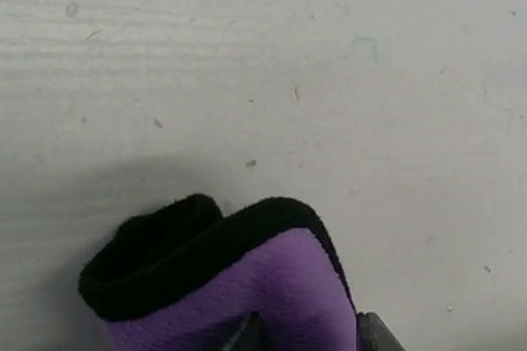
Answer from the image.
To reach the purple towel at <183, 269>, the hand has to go left.
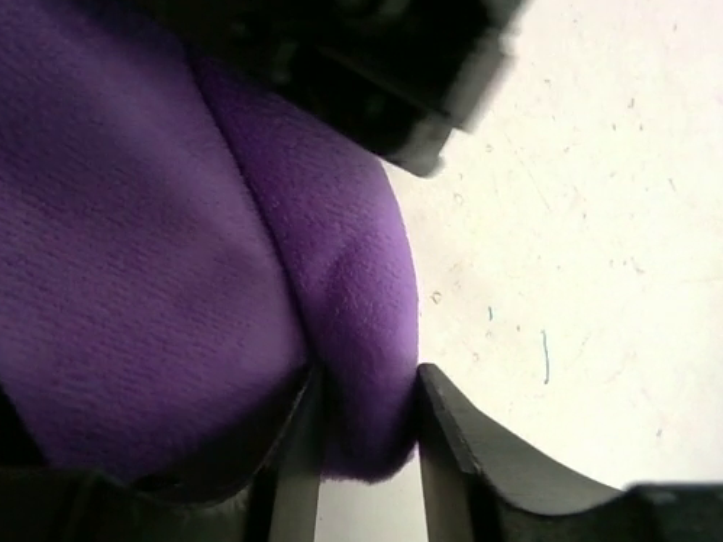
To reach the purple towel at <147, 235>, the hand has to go left.
